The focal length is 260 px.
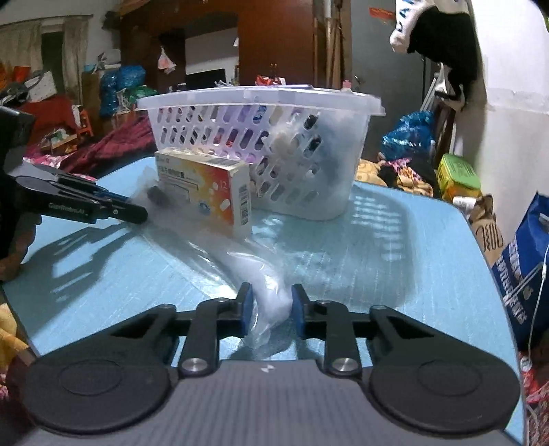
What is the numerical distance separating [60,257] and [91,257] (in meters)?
0.049

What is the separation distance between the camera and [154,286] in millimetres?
183

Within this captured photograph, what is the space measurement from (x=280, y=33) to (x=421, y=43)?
1631 millimetres

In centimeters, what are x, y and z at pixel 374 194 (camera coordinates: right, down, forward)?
(13.8, -4.8, 32.3)

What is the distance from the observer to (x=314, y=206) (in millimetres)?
256

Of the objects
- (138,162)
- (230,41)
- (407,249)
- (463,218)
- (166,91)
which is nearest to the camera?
(407,249)

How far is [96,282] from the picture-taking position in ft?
0.594

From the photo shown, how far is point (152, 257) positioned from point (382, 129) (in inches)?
104.76

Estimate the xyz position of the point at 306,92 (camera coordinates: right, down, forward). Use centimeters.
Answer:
(2.8, -10.9, 18.1)

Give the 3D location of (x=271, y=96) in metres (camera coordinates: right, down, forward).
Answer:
(0.000, -0.110, 0.192)

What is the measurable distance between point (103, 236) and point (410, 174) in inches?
45.11

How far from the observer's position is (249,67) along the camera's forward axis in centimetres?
220.3

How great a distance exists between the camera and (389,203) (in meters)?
0.301

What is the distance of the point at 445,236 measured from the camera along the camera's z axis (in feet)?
0.784

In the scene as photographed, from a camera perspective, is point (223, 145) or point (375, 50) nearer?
point (223, 145)

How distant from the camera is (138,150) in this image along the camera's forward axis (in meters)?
1.135

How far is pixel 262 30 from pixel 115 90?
6.406 feet

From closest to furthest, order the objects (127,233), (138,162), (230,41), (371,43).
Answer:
(127,233) < (138,162) < (371,43) < (230,41)

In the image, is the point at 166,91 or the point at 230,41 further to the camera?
the point at 166,91

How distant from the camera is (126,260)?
20.8 cm

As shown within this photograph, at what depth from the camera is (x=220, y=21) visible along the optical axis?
2146 mm

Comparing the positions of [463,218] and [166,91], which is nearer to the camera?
[463,218]

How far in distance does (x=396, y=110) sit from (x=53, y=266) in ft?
9.102
